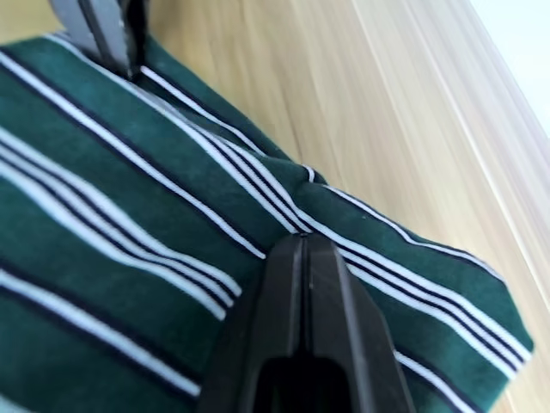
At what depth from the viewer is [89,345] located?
0.238 ft

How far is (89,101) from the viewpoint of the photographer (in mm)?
89

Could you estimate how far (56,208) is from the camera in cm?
8.0

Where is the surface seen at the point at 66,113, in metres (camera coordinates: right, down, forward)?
(-0.073, -0.037, 0.088)

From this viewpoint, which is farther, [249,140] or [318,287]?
[249,140]

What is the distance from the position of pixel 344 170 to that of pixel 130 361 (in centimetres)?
12.4

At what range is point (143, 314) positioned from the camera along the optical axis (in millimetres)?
77

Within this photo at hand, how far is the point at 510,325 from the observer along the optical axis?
0.313ft

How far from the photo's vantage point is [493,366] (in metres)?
0.090

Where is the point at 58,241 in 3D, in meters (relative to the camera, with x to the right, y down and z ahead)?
(-0.067, 0.006, 0.078)

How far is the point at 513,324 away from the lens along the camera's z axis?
9.6cm

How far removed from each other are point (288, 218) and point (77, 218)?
6.9cm

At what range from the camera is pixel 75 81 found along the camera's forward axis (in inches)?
3.53

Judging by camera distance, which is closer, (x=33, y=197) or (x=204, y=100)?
(x=33, y=197)

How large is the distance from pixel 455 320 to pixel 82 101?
0.496 feet

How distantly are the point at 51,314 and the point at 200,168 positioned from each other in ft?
0.198
